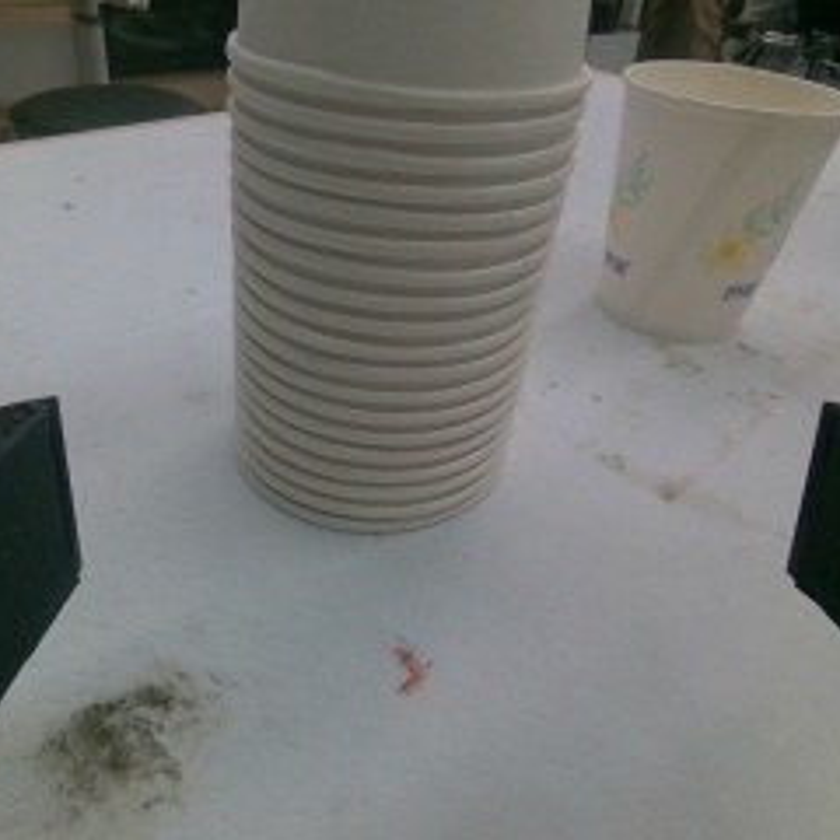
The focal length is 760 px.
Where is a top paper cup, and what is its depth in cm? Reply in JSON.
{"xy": [495, 47], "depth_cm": 12.5}
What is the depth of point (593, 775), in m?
0.135
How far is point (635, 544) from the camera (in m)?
0.185
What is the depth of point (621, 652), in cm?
15.8
